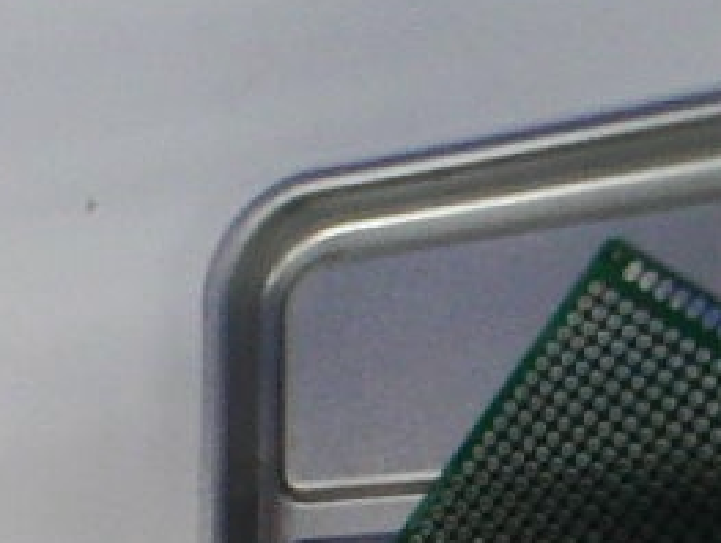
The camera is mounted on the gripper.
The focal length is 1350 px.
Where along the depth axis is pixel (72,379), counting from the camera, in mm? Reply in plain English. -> The distance from the camera to pixel (72,379) is 227 mm.
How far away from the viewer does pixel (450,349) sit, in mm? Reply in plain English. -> Along the camera's viewing axis, pixel (450,349) is 197 mm out.
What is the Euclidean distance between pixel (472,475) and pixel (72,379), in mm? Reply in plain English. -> Measured in 3D, the distance from pixel (472,475) to pixel (72,379) is 76 mm.
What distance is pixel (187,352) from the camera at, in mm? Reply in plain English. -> From where the picture was taken, pixel (187,352) is about 220 mm away.
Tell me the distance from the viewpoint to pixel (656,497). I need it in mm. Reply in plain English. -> Along the camera's viewing axis, pixel (656,497) is 177 mm out.
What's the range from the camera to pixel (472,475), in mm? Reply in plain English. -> Along the camera's viewing axis, pixel (472,475) is 189 mm out.
